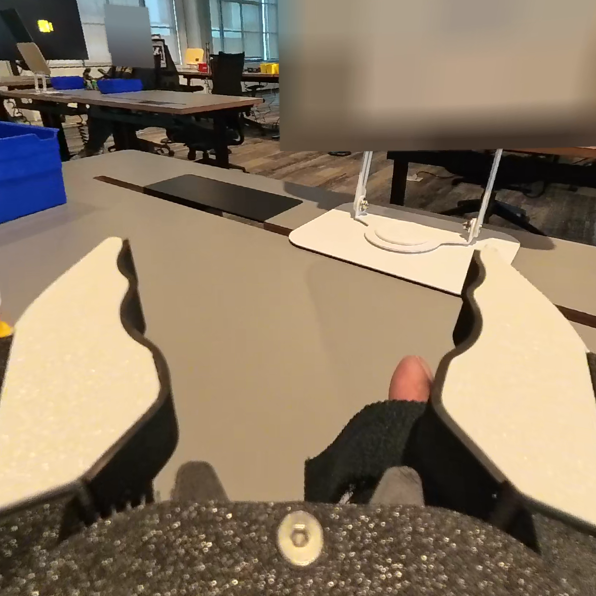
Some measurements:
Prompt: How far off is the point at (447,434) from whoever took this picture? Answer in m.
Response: 0.070

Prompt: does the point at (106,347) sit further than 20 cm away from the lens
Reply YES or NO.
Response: NO

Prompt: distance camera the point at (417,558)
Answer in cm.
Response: 5.0

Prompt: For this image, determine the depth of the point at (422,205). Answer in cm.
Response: 282.0

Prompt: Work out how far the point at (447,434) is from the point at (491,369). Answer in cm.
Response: 1.7

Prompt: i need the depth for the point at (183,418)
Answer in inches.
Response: 9.6

